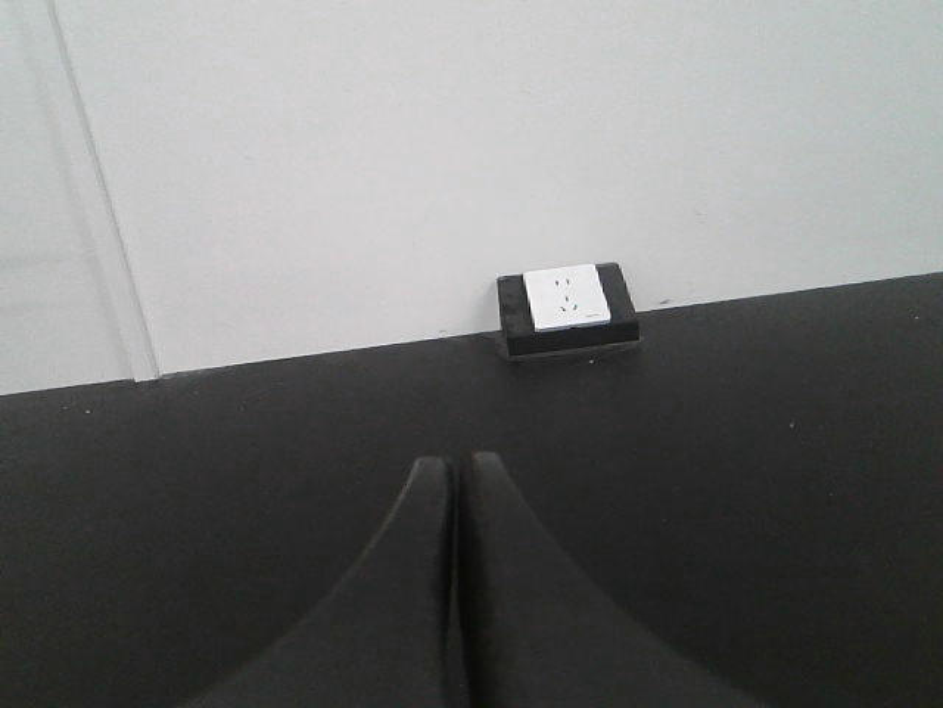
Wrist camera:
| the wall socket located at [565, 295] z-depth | 83 cm |
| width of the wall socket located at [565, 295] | 8 cm |
